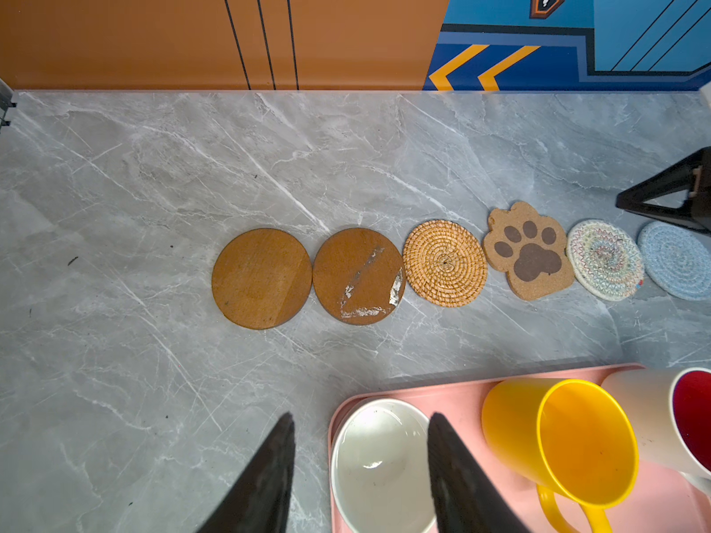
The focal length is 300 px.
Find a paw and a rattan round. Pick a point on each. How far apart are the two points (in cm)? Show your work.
Paw: at (528, 251), depth ≈ 38.4 cm
Rattan round: at (445, 263), depth ≈ 36.9 cm
Offset across the image ≈ 11.2 cm
Depth offset = 38.4 − 36.9 = 1.5 cm
Distance = √(offset across the image² + depth offset²) = √(11.2² + 1.5²) = 11.3 cm
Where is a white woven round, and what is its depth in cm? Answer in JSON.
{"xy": [605, 259], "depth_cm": 39.2}
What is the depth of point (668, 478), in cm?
31.5
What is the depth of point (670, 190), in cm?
29.5
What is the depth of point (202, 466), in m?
0.281
